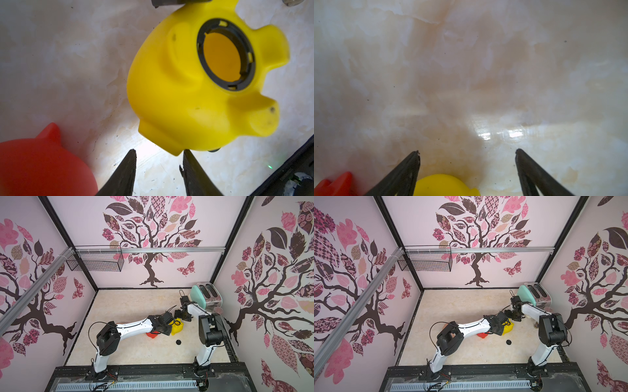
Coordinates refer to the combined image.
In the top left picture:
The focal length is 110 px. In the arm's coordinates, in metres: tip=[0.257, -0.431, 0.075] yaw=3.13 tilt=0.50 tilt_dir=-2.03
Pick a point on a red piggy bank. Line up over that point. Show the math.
Red piggy bank: at (39, 166)
Spot straight below the gripper: (148, 131)
Offset right in the picture ≈ -0.086 m
Offset up in the picture ≈ 0.003 m
Picture right, in the arm's axes = (cos(yaw), sin(yaw)) = (cos(3.13), sin(3.13)) = (-1.000, 0.012)
Picture up, in the arm's axes = (-sin(yaw), cos(yaw)) = (-0.012, -1.000)
Move = offset right × picture right + offset up × picture up = -0.086 × (-1.000, 0.012) + 0.003 × (-0.012, -1.000) = (0.086, -0.004) m
Target = tip + move = (0.257, -0.431) + (0.086, -0.004) = (0.343, -0.435) m
Length of the move = √(0.086² + (-0.004)²) = 0.086 m
Lined up before moving (within 0.02 m)? 0.086 ≥ 0.02, so no
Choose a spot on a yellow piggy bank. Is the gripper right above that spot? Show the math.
Yellow piggy bank: at (178, 95)
Spot straight below the gripper: (148, 131)
Offset right in the picture ≈ 0.005 m
Offset up in the picture ≈ 0.050 m
Picture right, in the arm's axes = (cos(yaw), sin(yaw)) = (cos(3.13), sin(3.13)) = (-1.000, 0.012)
Picture up, in the arm's axes = (-sin(yaw), cos(yaw)) = (-0.012, -1.000)
Move = offset right × picture right + offset up × picture up = 0.005 × (-1.000, 0.012) + 0.050 × (-0.012, -1.000) = (-0.006, -0.050) m
Target = tip + move = (0.257, -0.431) + (-0.006, -0.050) = (0.251, -0.481) m
Length of the move = √((-0.006)² + (-0.050)²) = 0.050 m
Lined up (within 0.02 m)? 0.050 ≥ 0.02, so no
